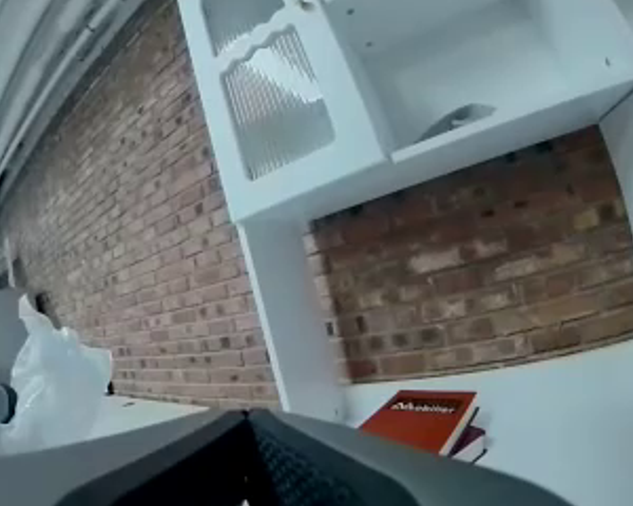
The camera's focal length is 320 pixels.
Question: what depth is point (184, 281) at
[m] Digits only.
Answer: 1.066

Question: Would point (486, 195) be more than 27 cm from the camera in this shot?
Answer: yep

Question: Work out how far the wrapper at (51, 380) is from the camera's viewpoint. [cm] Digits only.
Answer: 12.4

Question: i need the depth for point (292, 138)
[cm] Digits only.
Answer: 51.8

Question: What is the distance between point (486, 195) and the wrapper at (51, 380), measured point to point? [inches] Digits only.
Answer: 30.6

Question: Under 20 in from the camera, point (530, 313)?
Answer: nope

